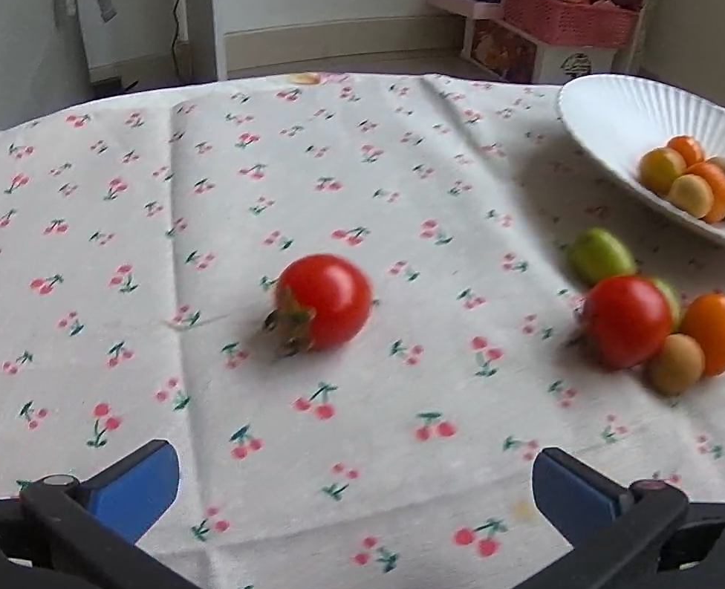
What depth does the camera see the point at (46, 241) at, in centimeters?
Around 25.7 centimeters
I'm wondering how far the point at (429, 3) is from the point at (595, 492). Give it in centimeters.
Around 147.6 centimeters
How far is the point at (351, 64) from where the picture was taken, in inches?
Around 50.7 inches
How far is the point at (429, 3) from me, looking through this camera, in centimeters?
Around 132.4 centimeters
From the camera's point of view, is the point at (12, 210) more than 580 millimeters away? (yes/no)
No
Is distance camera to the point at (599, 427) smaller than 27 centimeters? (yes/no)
Yes
